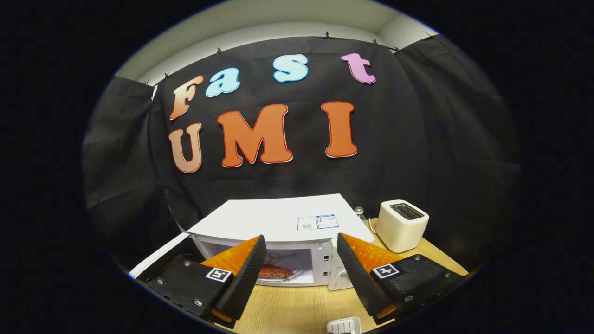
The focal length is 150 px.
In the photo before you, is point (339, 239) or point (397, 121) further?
point (397, 121)

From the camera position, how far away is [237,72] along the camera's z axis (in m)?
0.603

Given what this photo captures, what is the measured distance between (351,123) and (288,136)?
1.061ft

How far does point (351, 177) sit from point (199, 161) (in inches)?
32.35

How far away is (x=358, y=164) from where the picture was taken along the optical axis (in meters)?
0.696

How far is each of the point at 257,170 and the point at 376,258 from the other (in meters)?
0.661

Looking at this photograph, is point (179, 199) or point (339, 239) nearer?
point (339, 239)

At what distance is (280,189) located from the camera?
708mm

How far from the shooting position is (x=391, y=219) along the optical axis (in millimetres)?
423

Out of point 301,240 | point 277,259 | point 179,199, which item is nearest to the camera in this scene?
point 301,240

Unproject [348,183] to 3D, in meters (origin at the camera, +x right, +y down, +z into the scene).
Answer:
(0.253, 0.072, 0.709)

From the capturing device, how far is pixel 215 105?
629mm

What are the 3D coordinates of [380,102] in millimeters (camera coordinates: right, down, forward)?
(457, -428, 642)

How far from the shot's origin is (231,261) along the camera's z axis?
0.294ft

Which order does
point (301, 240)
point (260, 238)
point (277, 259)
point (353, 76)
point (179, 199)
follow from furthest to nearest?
1. point (179, 199)
2. point (353, 76)
3. point (277, 259)
4. point (301, 240)
5. point (260, 238)

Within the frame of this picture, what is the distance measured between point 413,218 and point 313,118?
0.627m

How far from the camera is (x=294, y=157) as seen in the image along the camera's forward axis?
0.679m

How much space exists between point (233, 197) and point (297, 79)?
77.6 centimetres

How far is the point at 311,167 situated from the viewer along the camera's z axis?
0.690 meters

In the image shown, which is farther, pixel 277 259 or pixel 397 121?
pixel 397 121

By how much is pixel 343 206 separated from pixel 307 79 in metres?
0.677

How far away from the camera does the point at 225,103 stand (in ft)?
2.057

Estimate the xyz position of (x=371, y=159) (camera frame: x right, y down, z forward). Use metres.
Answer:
(0.378, -0.064, 0.692)
